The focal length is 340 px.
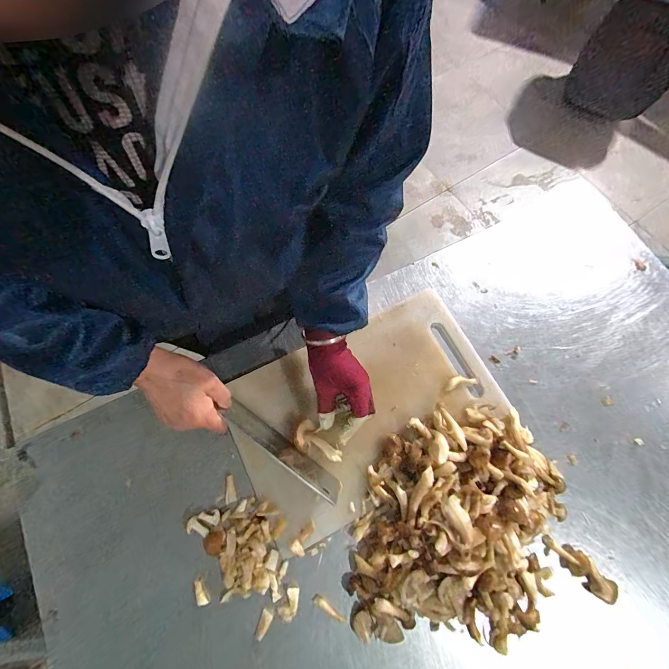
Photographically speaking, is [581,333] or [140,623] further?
[581,333]

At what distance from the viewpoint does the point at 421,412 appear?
50.8 cm

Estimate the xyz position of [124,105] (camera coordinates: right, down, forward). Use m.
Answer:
(-0.101, -0.110, 0.164)

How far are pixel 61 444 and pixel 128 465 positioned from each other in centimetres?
10.1

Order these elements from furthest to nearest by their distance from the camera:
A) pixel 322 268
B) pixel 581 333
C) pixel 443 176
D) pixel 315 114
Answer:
pixel 443 176 → pixel 581 333 → pixel 322 268 → pixel 315 114

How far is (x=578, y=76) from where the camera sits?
1.793m

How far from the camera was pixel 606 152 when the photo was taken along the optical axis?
69.72 inches

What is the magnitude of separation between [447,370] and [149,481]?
0.465m

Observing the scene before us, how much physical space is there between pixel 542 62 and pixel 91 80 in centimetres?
253.0

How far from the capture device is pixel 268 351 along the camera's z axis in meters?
0.543

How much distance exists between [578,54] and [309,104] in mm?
2301

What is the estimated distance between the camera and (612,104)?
1747 mm

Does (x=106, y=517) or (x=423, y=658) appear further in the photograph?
(x=106, y=517)

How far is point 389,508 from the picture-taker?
45.7cm

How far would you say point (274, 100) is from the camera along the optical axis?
0.936ft

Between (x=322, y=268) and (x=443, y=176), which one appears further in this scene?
(x=443, y=176)

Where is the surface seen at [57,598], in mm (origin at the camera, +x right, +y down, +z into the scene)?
(-339, 323, 418)

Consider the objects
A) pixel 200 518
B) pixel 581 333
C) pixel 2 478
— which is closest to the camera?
pixel 200 518

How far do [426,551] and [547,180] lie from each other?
171.9 cm

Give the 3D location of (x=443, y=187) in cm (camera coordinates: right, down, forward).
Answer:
(49.0, -66.1, 153.2)

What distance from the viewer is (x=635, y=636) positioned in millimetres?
432

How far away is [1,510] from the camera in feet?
3.378

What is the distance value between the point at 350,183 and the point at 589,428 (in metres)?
0.505
